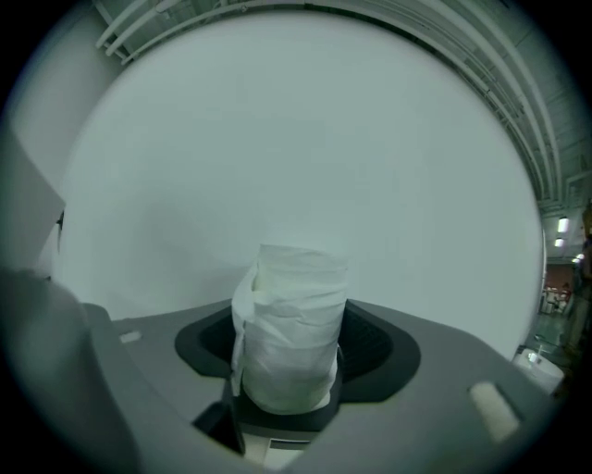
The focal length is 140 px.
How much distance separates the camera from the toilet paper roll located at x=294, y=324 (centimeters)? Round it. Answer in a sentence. The toilet paper roll located at x=294, y=324 is at a depth of 7 cm.
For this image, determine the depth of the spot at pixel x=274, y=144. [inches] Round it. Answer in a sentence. The spot at pixel x=274, y=144 lies at roughly 6 in from the camera.
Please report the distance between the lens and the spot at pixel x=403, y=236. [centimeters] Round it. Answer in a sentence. The spot at pixel x=403, y=236 is at a depth of 16 cm.
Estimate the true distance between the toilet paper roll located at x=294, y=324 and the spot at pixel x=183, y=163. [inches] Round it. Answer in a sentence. Measured in 3D, the distance from the toilet paper roll located at x=294, y=324 to the spot at pixel x=183, y=163 is 8 in.
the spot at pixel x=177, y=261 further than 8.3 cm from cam yes
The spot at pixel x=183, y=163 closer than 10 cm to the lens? no
